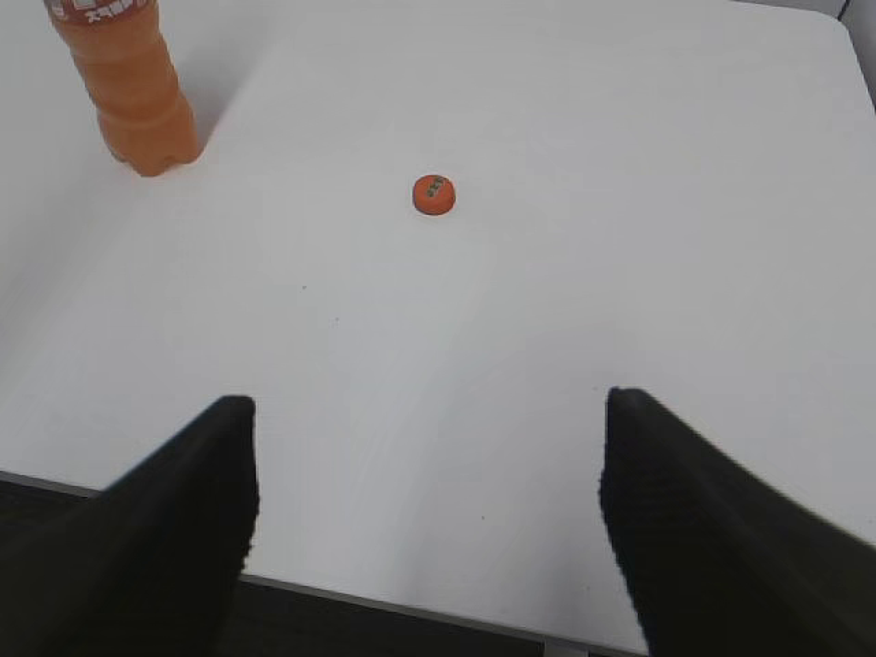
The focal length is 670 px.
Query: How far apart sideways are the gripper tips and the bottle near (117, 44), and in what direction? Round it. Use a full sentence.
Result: I need to move sideways to line up with the bottle near (117, 44), and the move is 18 cm to the left.
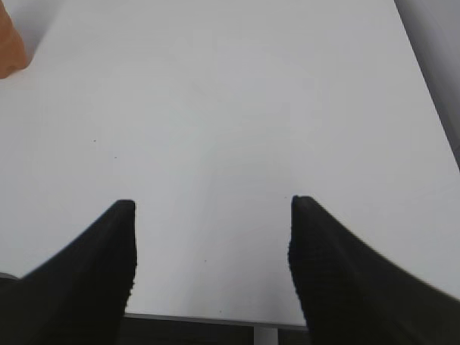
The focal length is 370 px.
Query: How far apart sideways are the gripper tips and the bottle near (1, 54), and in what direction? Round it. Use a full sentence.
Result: I need to move sideways to line up with the bottle near (1, 54), and the move is 24 cm to the left.
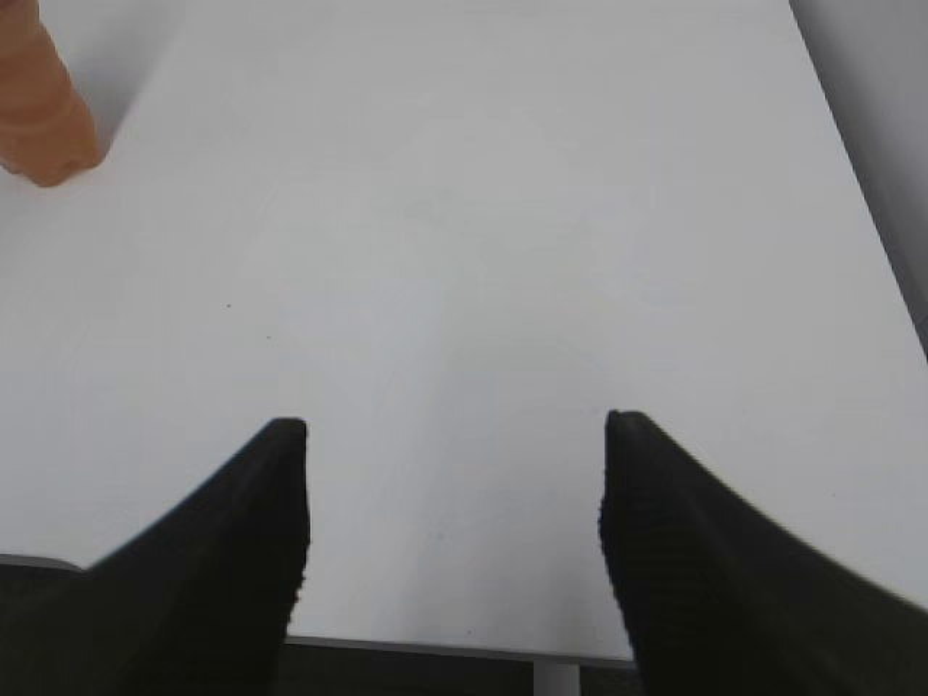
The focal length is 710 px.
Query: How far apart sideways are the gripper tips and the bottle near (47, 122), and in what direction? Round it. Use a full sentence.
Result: I need to move sideways to line up with the bottle near (47, 122), and the move is 23 cm to the left.
